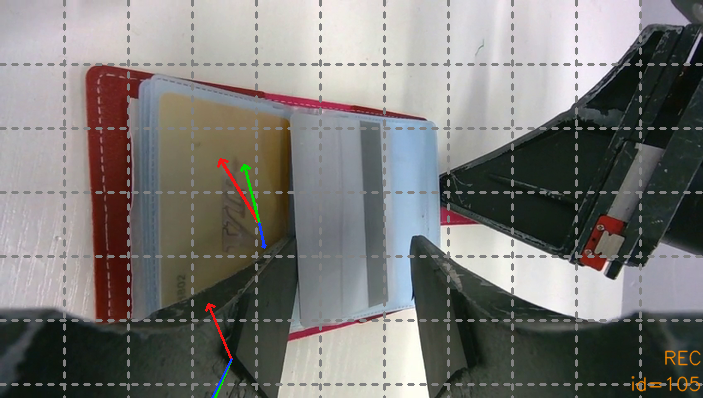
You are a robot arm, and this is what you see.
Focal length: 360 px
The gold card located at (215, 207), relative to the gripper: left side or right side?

left

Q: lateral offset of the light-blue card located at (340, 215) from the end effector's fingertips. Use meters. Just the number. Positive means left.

+0.005

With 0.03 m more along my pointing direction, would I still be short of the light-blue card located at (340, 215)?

Nope

